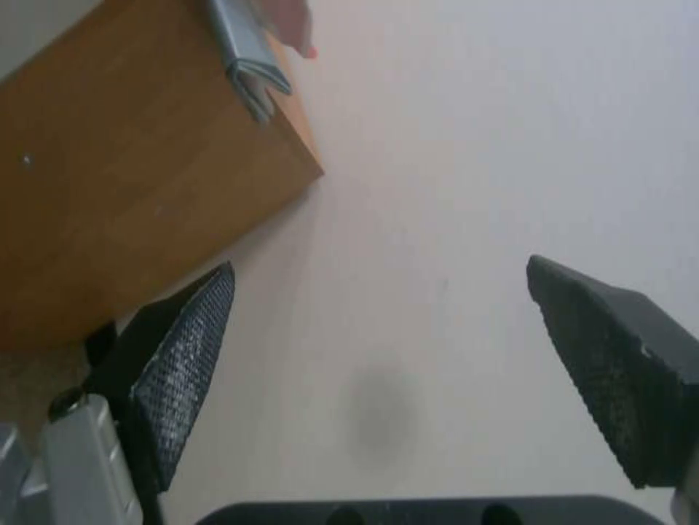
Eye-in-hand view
The camera's distance to point (291,299) comes out to 19.6 inches.
The depth at point (328,154) is 19.9 inches.
The distance between the lens and point (221,493) is 19.3 inches.
The distance separating point (221,493) and point (328,154) is roughly 15.2 inches.
The straight-line distance between point (124,63) and point (222,469) is 16.4 inches.
